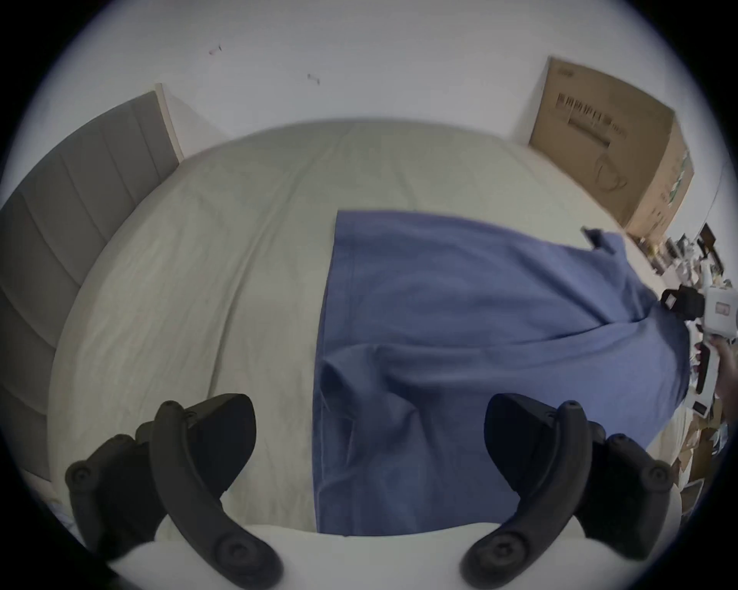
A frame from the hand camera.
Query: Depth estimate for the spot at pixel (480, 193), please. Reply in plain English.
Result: In this image, the depth of the spot at pixel (480, 193) is roughly 11.3in.
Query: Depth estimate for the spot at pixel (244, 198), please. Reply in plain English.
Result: In this image, the depth of the spot at pixel (244, 198) is roughly 10.8in.
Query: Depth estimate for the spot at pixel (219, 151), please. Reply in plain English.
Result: In this image, the depth of the spot at pixel (219, 151) is roughly 19.3in.
